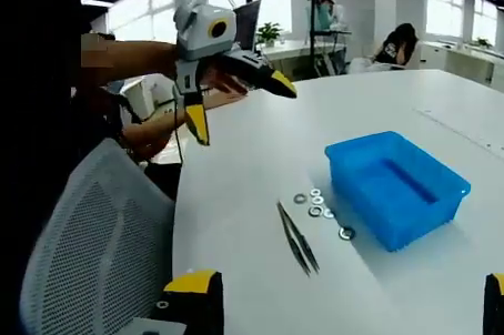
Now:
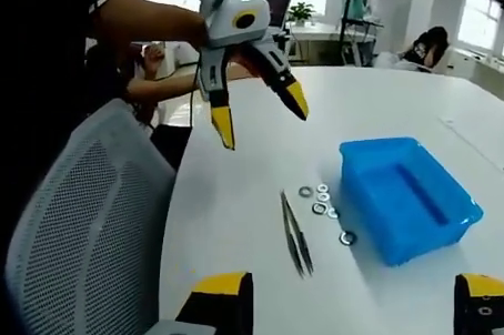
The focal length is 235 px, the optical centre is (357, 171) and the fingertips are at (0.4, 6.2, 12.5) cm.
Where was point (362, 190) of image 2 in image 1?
[352, 186]
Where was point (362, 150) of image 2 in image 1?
[347, 150]
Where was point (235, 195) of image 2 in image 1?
[233, 211]
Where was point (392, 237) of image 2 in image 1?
[388, 224]
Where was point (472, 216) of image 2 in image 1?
[461, 191]
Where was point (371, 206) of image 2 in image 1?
[363, 199]
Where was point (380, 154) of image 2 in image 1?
[365, 152]
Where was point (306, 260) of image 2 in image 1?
[311, 260]
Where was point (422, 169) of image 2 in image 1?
[407, 158]
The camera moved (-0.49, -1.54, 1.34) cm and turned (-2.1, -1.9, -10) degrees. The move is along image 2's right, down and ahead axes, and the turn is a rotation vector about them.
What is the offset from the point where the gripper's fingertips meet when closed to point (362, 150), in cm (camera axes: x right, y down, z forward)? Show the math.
In image 1: (347, 150)
Lens distortion: too large to triangulate
Depth by eye ≈ 32.2 cm
Right of the camera = (x − centre x) × depth ÷ focal length = (362 − 357) × 32.2 ÷ 235 = 0.7 cm
Down from the camera = (y − centre y) × depth ÷ focal length = (150 − 171) × 32.2 ÷ 235 = -2.9 cm
Offset = (right, down, depth) − fingertips = (0.7, -2.9, 32.2) − (0.4, 6.2, 12.5) = (0.3, -9.1, 19.7) cm
Between the fingers? no
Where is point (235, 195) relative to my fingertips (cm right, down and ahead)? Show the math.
In image 1: (233, 211)
Lens distortion: noticeable, but triangulation still works here
With the camera's turn undone = (233, 211) rotated by (2.1, 1.9, 10) degrees = (239, 181)
Parallax in y = 181 − 195 = -14 px
Pixels from centre = 181 − 171 = 10 px
Depth = (focal length × move down − pixels from centre × move ahead) ÷ parallax = (235 × (-1.54) − 10 × 1.34) ÷ (-14) = (-361.9 − 13.4) ÷ (-14) = -375.3 ÷ (-14) = 26.8 cm
Right of the camera ≈ -15.4 cm
Down from the camera ≈ 3.1 cm
Offset = (right, down, depth) − fingertips = (-15.4, 3.1, 26.8) − (0.4, 6.2, 12.5) = (-15.8, -3.1, 14.3) cm
Between the fingers? no
